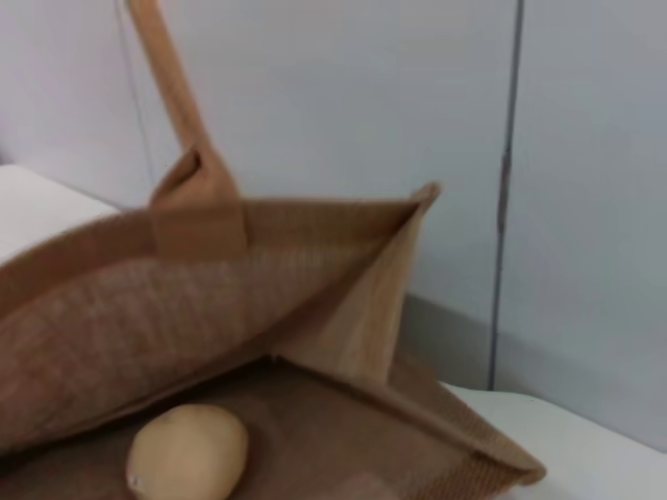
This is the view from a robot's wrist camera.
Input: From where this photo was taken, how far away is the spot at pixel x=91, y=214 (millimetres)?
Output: Estimated at 720 millimetres.
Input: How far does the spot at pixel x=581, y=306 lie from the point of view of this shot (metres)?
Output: It's about 0.388 metres away.
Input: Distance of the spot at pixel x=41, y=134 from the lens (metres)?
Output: 0.771 metres from the camera.
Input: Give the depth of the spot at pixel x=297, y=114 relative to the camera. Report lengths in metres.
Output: 0.474 metres from the camera.
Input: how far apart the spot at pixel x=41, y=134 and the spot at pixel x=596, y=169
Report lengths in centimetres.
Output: roughly 66.5 centimetres
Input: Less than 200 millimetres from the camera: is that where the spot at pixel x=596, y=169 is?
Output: No
